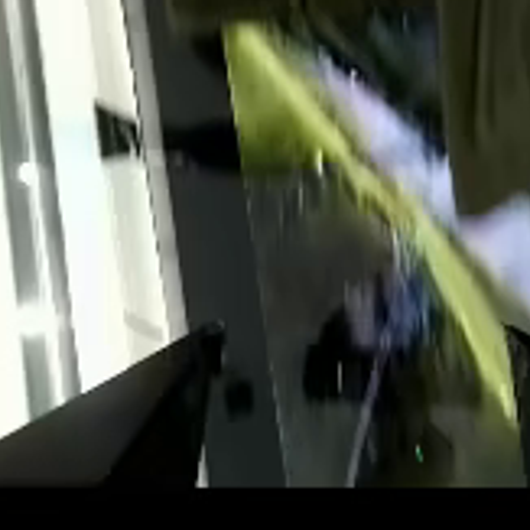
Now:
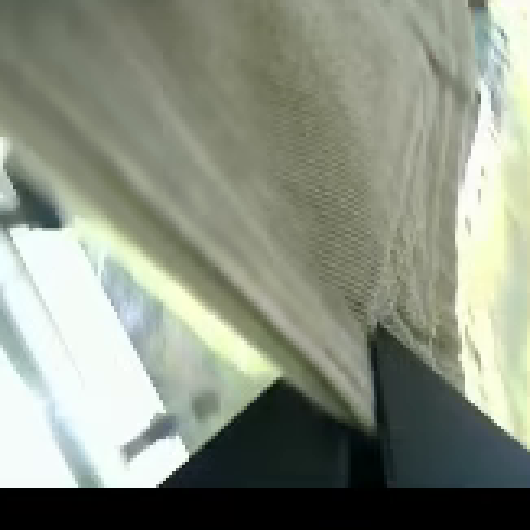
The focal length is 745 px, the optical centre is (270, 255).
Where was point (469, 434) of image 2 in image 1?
on the gripper
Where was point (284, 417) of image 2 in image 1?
on the gripper
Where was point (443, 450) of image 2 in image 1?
on the gripper
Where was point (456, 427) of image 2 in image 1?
on the gripper
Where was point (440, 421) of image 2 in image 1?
on the gripper
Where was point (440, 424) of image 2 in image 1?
on the gripper
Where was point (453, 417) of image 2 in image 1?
on the gripper
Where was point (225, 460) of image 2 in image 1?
on the gripper
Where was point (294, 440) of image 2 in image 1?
on the gripper
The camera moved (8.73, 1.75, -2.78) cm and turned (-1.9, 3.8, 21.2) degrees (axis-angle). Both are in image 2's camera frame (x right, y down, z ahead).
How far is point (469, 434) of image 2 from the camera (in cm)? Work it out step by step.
In image 1: it moves with the camera, so can't triangulate
Depth ≈ 11.2 cm
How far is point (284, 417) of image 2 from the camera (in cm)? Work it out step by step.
In image 1: it moves with the camera, so can't triangulate
Depth ≈ 11.9 cm
